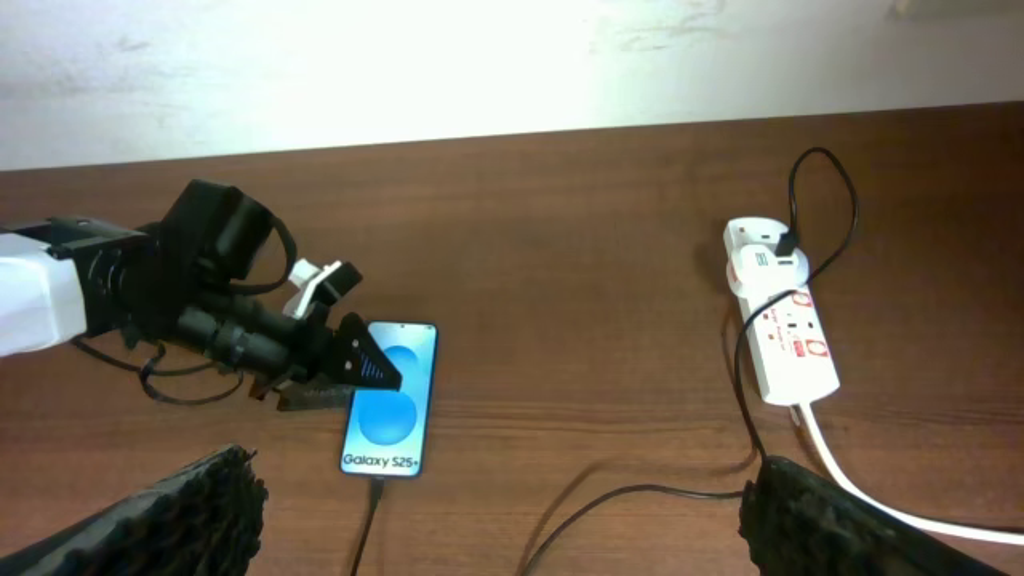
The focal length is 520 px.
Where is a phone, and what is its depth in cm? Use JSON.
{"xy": [386, 434], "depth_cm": 49.0}
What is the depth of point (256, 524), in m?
0.10
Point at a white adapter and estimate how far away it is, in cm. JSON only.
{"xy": [797, 378], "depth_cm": 47.1}
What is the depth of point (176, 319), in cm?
36.6
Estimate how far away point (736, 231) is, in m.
0.57
